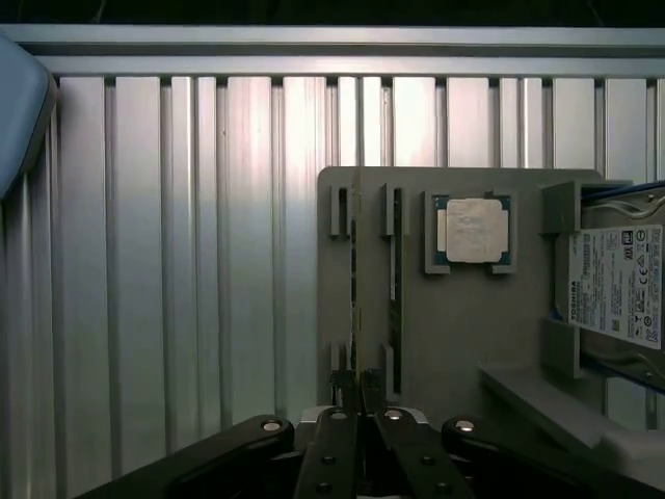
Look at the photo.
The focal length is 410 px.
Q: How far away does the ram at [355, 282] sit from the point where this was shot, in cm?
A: 28.8
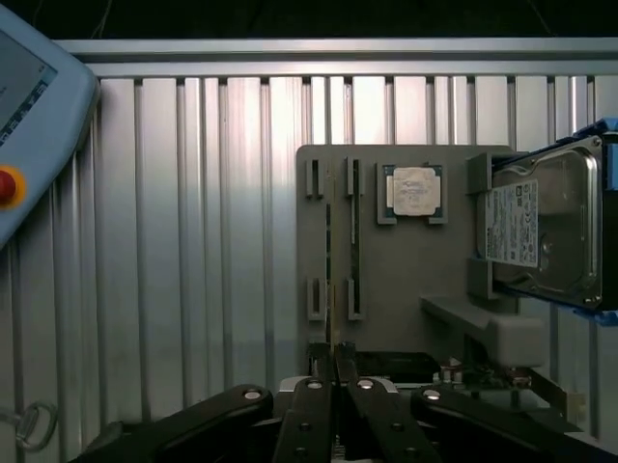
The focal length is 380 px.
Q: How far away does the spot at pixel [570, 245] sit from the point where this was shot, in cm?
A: 23.1
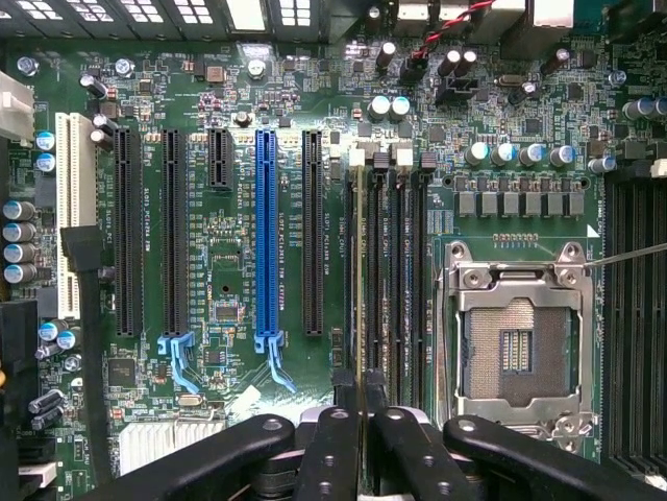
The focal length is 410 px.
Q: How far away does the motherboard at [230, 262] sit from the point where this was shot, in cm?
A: 18.7
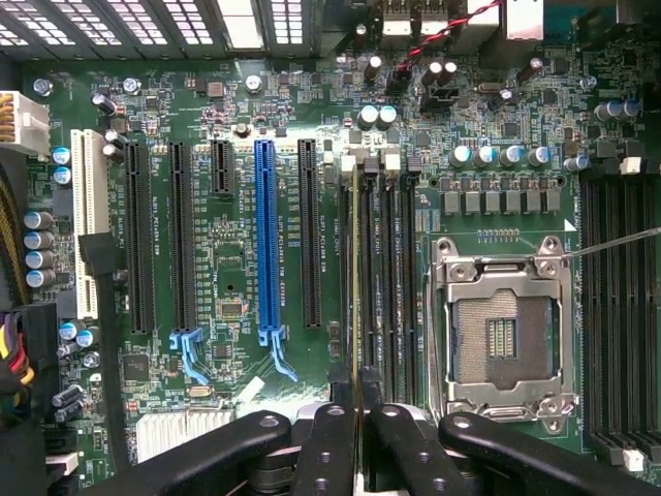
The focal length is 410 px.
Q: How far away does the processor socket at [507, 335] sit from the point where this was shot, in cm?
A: 20.5
